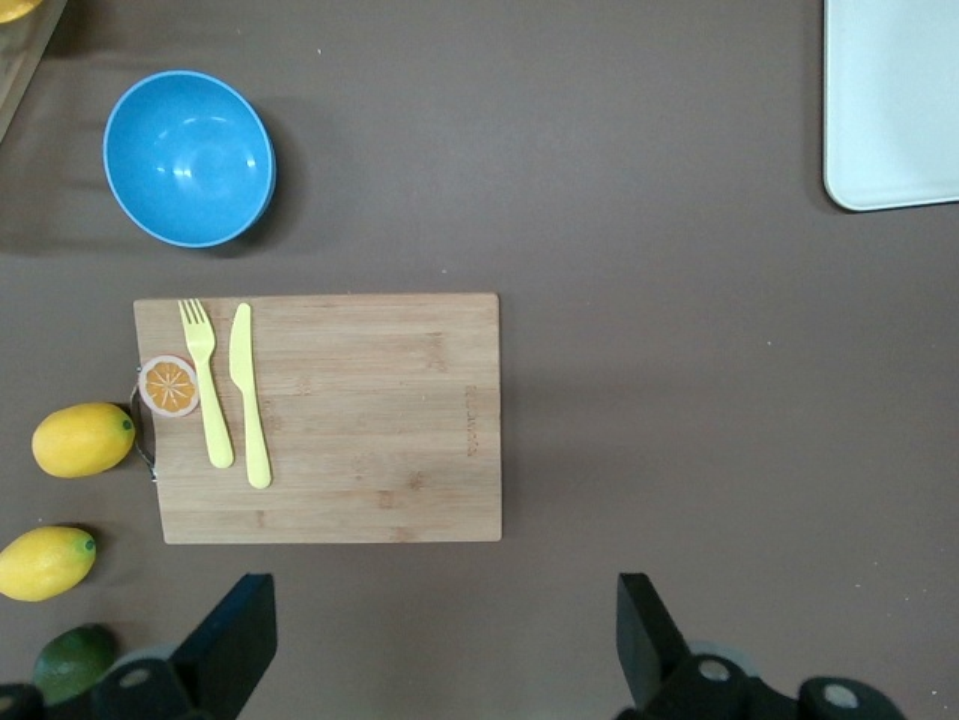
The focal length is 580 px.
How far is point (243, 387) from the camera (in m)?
0.53
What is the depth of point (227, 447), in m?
0.54
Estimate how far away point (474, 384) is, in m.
0.53
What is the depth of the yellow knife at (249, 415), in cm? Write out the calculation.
True span ≈ 16.7 cm
Edge pixels: (236, 310), (258, 487)
Span in pixels = sqrt((258 - 236)^2 + (487 - 310)^2) = 178 px
Distance = focal length * true span / span in pixels = 580 * 16.7 / 178 = 54.4 cm
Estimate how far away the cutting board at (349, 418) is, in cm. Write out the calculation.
True span ≈ 32.2 cm
Edge pixels: (153, 421), (499, 416)
Span in pixels = sqrt((499 - 153)^2 + (421 - 416)^2) = 346 px
Distance = focal length * true span / span in pixels = 580 * 32.2 / 346 = 54.0 cm
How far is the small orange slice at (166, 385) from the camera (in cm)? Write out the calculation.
True span ≈ 5.7 cm
Edge pixels: (163, 355), (171, 416)
Span in pixels = sqrt((171 - 163)^2 + (416 - 355)^2) = 62 px
Distance = focal length * true span / span in pixels = 580 * 5.7 / 62 = 53.3 cm
